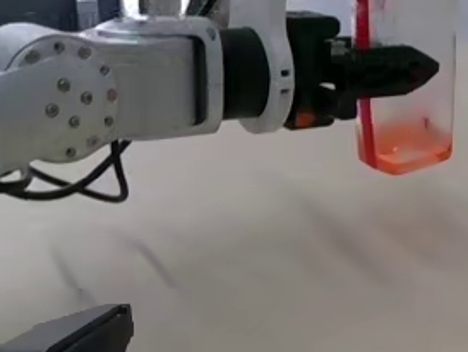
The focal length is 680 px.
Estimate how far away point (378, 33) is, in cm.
36.9
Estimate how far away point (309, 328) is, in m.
0.36
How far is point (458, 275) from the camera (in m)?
0.41
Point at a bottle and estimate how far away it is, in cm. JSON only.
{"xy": [405, 30], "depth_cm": 36.7}
